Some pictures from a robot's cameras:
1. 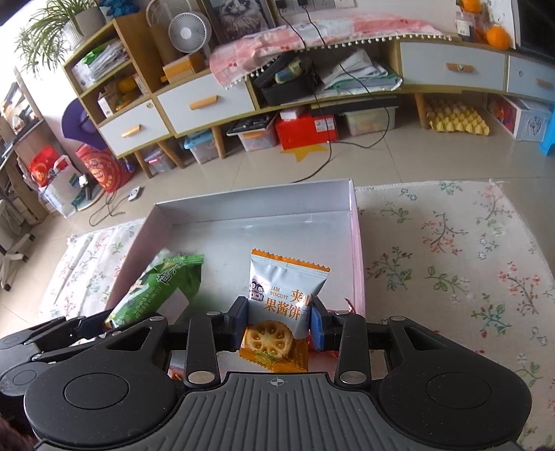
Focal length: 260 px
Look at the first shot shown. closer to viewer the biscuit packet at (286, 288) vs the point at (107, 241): biscuit packet at (286, 288)
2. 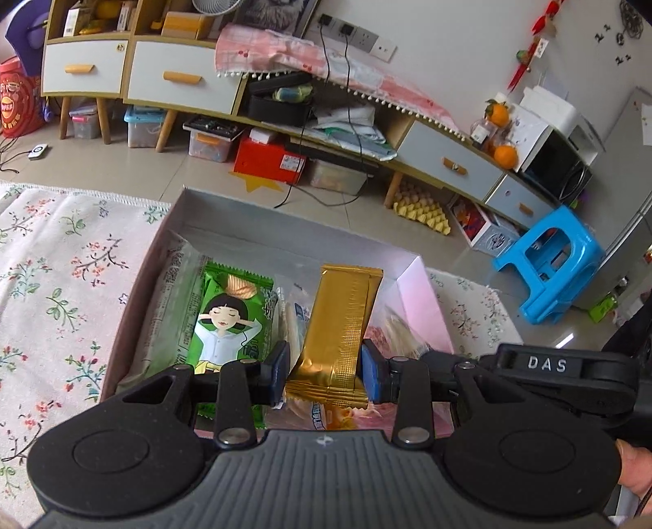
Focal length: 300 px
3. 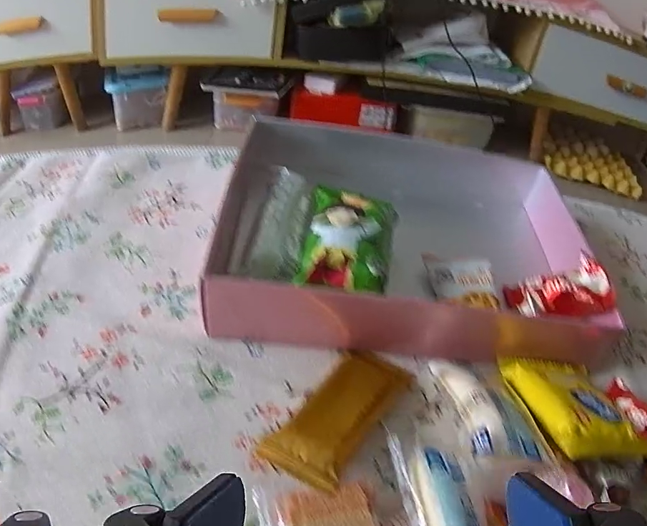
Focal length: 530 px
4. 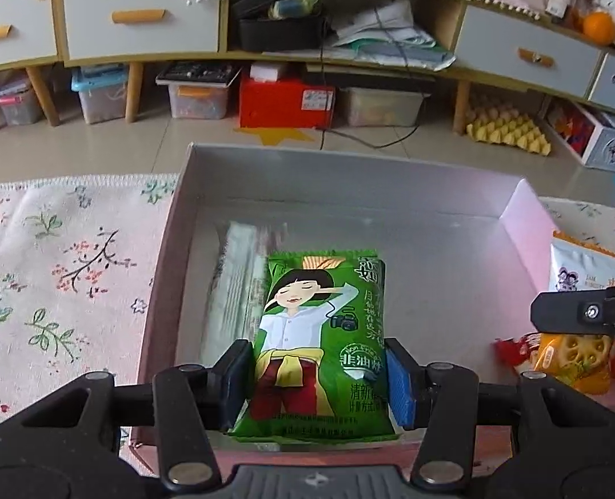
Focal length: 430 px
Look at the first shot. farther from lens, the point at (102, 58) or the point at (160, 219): point at (102, 58)
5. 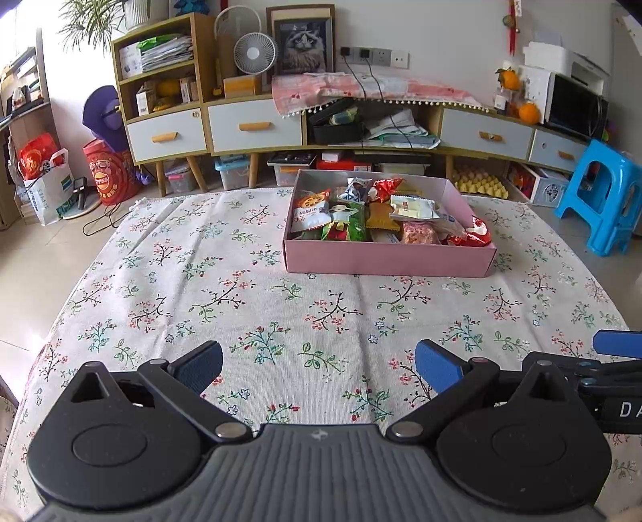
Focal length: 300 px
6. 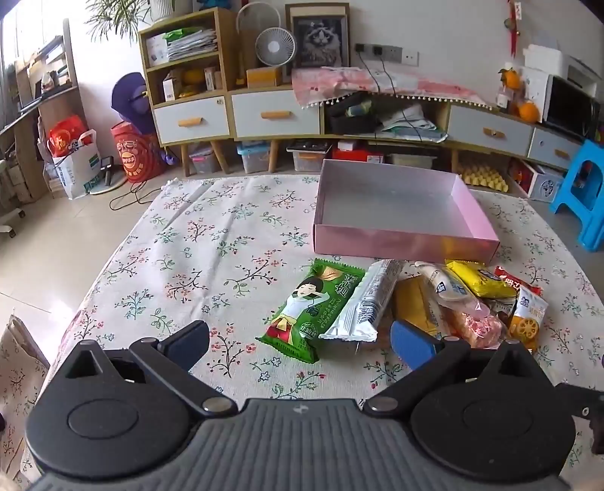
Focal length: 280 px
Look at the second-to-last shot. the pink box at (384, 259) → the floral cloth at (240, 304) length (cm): 16
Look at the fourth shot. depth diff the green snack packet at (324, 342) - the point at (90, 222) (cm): -13
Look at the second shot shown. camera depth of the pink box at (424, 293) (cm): 29
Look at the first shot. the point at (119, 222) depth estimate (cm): 105
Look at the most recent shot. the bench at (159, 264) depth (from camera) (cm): 35
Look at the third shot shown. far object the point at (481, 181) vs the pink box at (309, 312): point at (481, 181)
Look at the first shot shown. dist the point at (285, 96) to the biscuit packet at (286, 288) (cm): 86
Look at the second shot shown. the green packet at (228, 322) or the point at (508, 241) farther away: point at (508, 241)
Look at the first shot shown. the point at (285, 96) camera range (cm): 81
